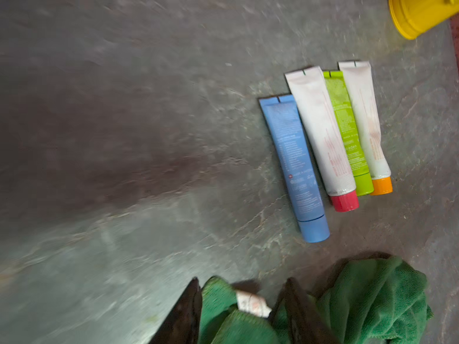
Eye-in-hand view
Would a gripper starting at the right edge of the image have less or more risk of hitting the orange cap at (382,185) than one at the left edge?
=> more
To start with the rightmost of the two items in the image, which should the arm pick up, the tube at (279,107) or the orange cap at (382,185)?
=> the orange cap
